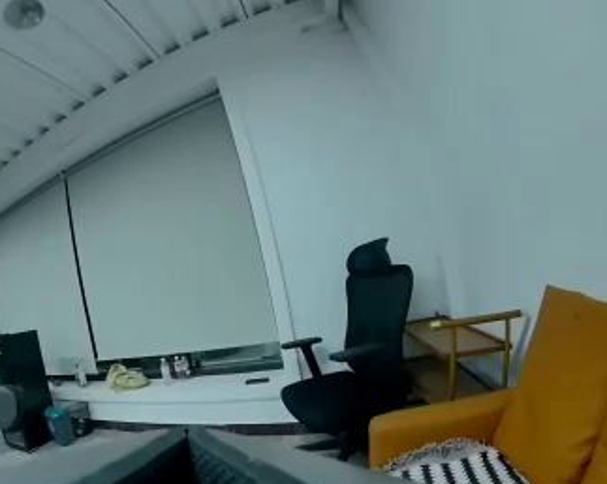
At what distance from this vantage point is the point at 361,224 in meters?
1.771

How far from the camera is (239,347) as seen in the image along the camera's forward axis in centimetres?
205.0

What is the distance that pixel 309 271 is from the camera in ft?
5.783

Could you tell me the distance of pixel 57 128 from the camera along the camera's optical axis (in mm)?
1899

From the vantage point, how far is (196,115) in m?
2.106

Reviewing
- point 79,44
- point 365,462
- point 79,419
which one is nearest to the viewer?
point 365,462

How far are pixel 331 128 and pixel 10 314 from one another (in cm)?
374.8

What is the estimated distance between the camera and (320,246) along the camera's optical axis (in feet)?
5.821

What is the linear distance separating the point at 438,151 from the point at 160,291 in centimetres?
201.5

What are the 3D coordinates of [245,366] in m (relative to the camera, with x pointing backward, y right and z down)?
(-2.034, -0.400, 0.954)

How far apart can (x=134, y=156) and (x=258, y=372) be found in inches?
80.05

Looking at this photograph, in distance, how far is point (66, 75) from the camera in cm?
153.0

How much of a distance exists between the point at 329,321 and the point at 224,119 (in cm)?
162.8

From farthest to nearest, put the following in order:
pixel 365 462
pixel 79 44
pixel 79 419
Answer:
pixel 79 419, pixel 79 44, pixel 365 462

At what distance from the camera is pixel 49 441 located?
1326 mm

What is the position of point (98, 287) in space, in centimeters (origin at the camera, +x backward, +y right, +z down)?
(-198.8, -173.1, 36.3)

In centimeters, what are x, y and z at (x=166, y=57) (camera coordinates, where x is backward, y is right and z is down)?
(-188.9, -91.9, -148.6)

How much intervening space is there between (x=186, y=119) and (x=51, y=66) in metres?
1.112

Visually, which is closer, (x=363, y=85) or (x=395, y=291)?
(x=395, y=291)

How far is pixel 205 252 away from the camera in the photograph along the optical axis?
198.3 centimetres

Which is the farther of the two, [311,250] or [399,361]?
[311,250]

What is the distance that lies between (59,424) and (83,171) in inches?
91.82

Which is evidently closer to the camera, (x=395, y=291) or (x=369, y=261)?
(x=395, y=291)
